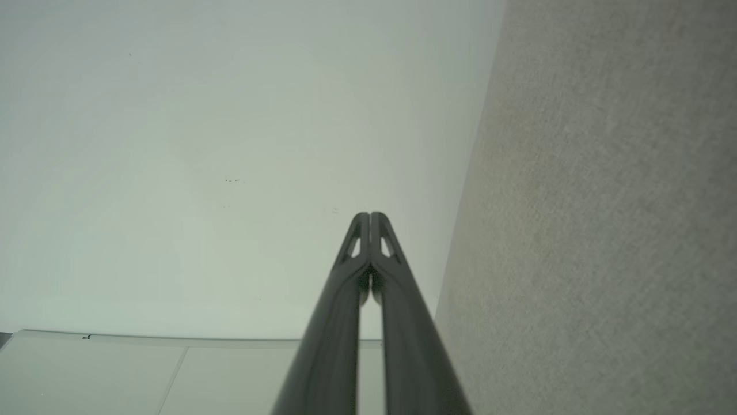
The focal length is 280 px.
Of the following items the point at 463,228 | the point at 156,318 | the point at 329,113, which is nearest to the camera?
the point at 463,228

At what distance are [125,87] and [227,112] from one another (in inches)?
8.61

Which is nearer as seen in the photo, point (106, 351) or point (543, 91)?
point (543, 91)

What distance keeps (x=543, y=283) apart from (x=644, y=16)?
17.7 cm

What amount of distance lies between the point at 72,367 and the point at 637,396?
129.6cm

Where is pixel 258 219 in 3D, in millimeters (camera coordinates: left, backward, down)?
(290, -753, 41)

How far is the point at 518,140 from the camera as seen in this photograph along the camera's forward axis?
0.254 meters

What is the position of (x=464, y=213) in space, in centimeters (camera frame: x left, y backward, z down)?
(-13.9, -39.6, 1.4)

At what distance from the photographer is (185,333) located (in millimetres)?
1002

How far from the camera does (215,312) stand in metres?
0.977

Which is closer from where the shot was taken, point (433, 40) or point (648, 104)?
point (648, 104)

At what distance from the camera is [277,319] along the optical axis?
100.2 cm

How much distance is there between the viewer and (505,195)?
0.906 ft

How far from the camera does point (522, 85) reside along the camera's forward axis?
0.247 meters

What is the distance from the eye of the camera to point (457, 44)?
51.1 cm

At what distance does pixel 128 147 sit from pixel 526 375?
863 mm

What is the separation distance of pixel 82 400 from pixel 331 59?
111.2 centimetres

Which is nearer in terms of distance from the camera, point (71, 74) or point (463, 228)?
point (463, 228)

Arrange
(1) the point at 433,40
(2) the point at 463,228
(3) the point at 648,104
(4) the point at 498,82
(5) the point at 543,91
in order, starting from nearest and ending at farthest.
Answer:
(3) the point at 648,104 < (5) the point at 543,91 < (4) the point at 498,82 < (2) the point at 463,228 < (1) the point at 433,40

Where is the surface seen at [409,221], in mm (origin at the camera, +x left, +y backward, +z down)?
(-113, -745, 45)

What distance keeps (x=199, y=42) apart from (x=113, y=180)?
449mm

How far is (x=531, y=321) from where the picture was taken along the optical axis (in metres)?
0.229

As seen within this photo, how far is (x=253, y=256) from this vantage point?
0.830 meters
